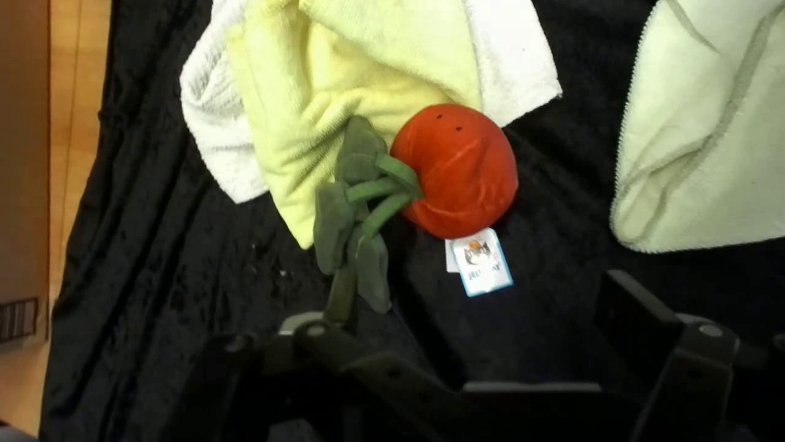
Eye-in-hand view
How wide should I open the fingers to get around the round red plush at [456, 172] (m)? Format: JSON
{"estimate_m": 0.057}
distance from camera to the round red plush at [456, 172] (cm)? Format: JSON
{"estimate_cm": 24.7}
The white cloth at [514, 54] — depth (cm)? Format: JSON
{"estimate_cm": 29.3}
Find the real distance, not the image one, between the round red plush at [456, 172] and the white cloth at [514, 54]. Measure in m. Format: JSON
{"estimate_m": 0.104}
